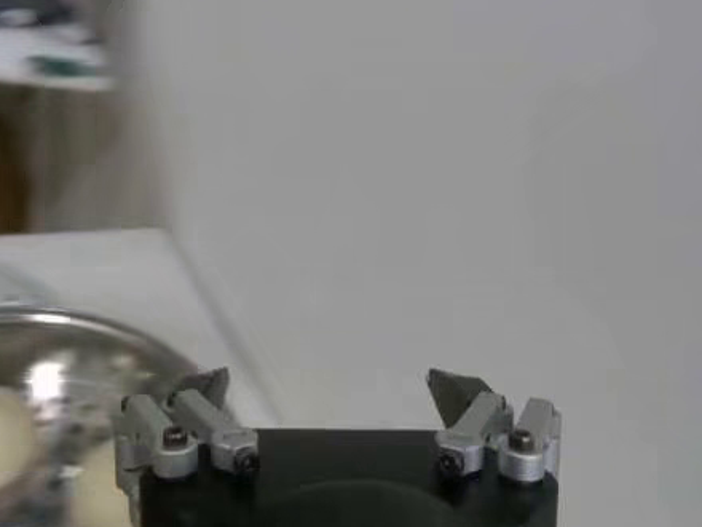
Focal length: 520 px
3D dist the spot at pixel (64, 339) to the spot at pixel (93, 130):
947 millimeters
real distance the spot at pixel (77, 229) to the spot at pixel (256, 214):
860 millimeters
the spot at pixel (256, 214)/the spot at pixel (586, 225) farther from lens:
The spot at pixel (256, 214)
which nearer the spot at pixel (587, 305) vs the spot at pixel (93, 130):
The spot at pixel (587, 305)
